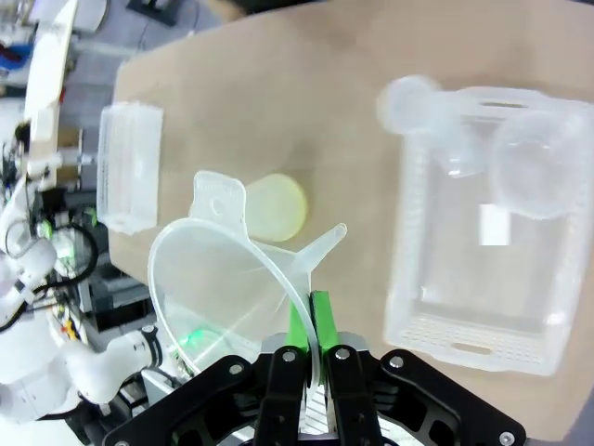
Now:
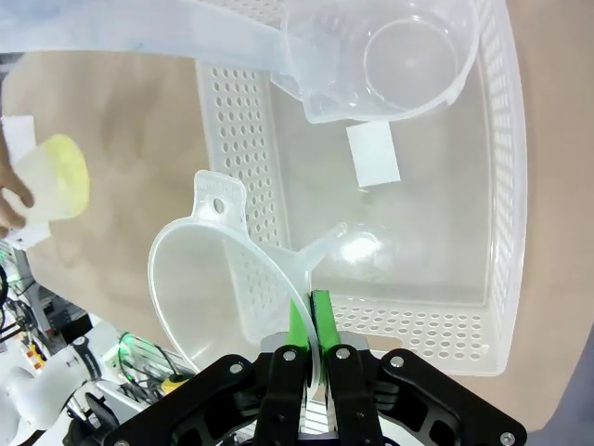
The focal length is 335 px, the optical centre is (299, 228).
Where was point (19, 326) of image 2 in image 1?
[55, 301]
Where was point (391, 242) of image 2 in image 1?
[492, 284]
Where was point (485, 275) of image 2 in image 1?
[547, 315]
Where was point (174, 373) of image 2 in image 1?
hidden
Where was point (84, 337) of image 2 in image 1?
[153, 326]
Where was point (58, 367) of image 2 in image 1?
[125, 348]
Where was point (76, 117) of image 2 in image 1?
[223, 132]
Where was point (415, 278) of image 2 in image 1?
[502, 311]
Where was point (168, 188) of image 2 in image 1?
[319, 215]
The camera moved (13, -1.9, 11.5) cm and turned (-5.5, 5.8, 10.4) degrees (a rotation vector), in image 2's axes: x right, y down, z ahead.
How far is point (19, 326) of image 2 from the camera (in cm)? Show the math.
In image 1: (55, 301)
Lens distortion: too large to triangulate
Depth ≈ 158.9 cm
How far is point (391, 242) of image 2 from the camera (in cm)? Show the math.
In image 1: (492, 284)
Lens distortion: too large to triangulate
Depth ≈ 27.9 cm
